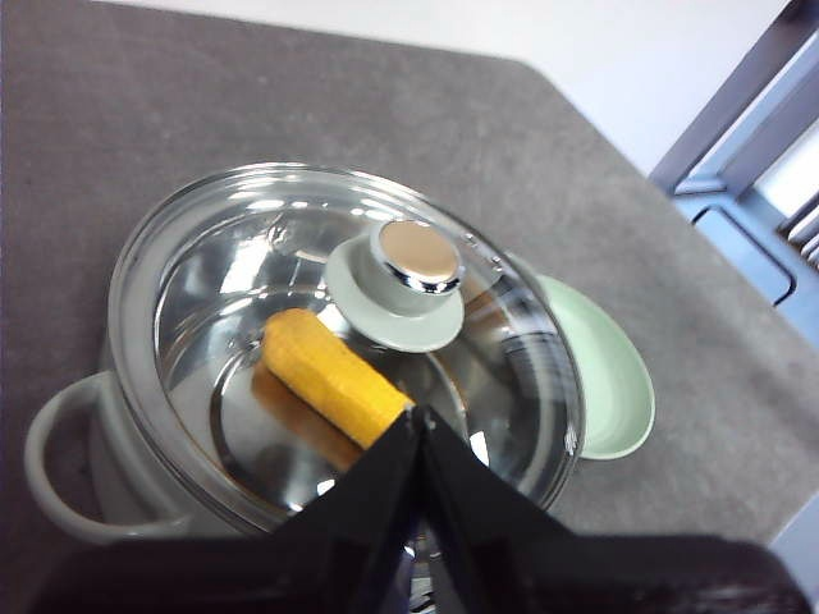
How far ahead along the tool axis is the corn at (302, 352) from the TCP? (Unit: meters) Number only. 0.176
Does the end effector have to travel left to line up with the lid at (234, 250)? yes
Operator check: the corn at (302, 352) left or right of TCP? left
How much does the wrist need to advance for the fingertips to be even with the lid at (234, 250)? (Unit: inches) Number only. 8.1
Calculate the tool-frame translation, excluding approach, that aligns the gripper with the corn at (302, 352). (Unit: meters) left 0.064 / down 0.063
